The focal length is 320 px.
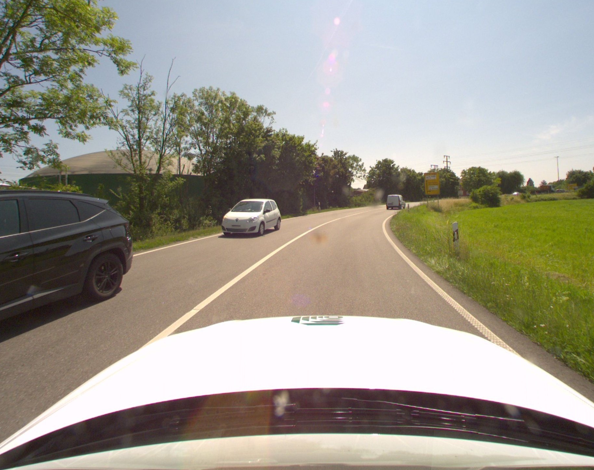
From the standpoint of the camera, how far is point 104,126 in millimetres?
9610

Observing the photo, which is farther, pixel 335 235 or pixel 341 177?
pixel 341 177

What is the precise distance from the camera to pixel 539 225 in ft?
71.6

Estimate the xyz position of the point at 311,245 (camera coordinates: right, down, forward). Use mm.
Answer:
(497, 320, 10376)

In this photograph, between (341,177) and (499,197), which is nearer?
(341,177)

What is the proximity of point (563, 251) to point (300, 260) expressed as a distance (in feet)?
37.8

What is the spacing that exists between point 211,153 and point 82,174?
56.1 ft

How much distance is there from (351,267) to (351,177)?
43523 millimetres

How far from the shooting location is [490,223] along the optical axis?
86.2ft

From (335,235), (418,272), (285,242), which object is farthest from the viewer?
(335,235)

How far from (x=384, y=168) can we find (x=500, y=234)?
42097mm

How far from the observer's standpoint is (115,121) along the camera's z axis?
9575mm

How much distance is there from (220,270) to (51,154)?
711 cm

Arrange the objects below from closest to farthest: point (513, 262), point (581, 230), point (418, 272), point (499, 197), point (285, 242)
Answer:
point (418, 272)
point (513, 262)
point (285, 242)
point (581, 230)
point (499, 197)

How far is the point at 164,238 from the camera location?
11491 mm

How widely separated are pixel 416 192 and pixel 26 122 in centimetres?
7318

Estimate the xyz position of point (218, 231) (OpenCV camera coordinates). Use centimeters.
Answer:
(-358, -22, 1483)

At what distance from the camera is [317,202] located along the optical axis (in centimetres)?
3768

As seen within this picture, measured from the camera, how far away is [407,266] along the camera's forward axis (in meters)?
7.05

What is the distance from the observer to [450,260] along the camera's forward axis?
6527 mm

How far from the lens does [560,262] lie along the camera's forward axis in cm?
1036

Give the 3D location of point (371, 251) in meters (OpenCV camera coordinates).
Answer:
(2.18, 0.45, 9.14)

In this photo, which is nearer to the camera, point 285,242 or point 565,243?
point 285,242
